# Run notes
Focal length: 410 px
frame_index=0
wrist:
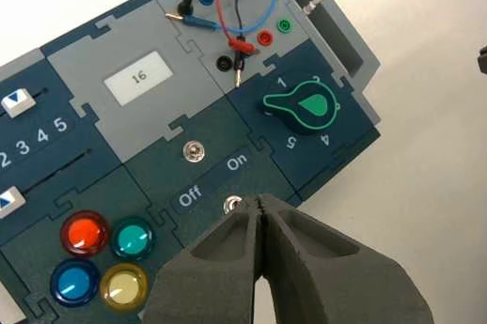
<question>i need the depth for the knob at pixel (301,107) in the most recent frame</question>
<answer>About 0.332 m.</answer>
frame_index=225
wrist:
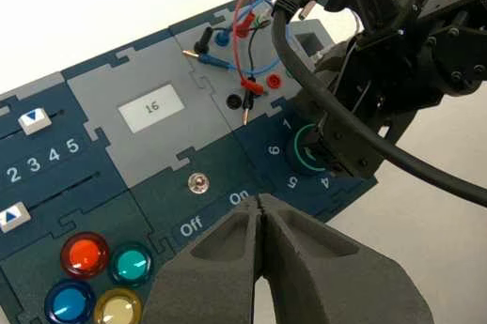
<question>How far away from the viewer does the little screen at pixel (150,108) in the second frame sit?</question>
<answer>About 0.338 m.</answer>
